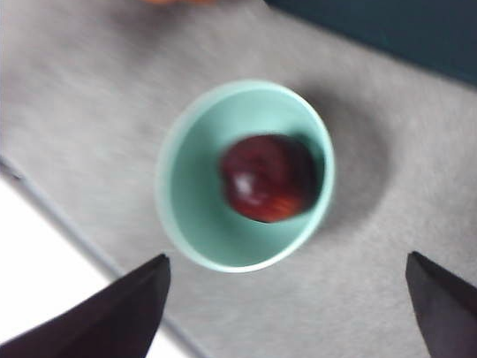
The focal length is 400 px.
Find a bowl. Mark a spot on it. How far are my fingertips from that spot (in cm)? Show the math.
Where the fingertips would meet: at (290, 266), depth: about 12.3 cm
Bowl: at (223, 241), depth: about 26.5 cm
Forward = object depth - fingertip depth = 26.5 - 12.3 = 14.2 cm
Right of the fingertips: about -4.3 cm
Down from the fingertips: about 1.8 cm
Total distance = sqrt(forward^2 + right^2 + down^2) = sqrt(14.2^2 + (-4.3)^2 + 1.8^2) = 14.9 cm
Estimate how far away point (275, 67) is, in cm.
31.8
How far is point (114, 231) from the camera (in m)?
0.349
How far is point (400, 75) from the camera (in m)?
0.278
